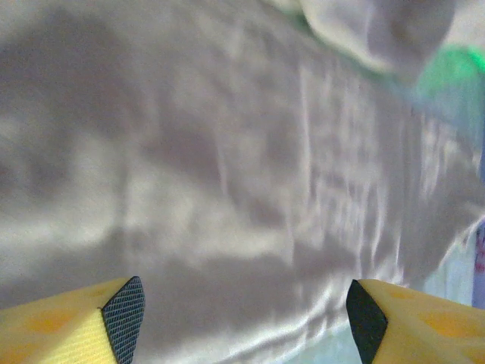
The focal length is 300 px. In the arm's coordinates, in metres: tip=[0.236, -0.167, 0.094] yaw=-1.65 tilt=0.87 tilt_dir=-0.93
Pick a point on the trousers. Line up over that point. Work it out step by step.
Trousers: pixel (228, 167)
Spot straight below the gripper: (145, 239)
Gap right in the image ≈ 0.054 m
Gap up in the image ≈ 0.040 m
Image right, in the arm's axes = (cos(yaw), sin(yaw)) = (cos(-1.65), sin(-1.65)) = (-0.079, -0.997)
Image up, in the arm's axes = (-sin(yaw), cos(yaw)) = (0.997, -0.079)
Move = gap right × image right + gap up × image up = 0.054 × (-0.079, -0.997) + 0.040 × (0.997, -0.079) = (0.036, -0.057) m
New position = tip + move = (0.236, -0.167) + (0.036, -0.057) = (0.272, -0.224) m
Length of the move = √(0.036² + (-0.057)²) = 0.067 m
Lined up before moving (within 0.02 m)? 0.067 ≥ 0.02, so no
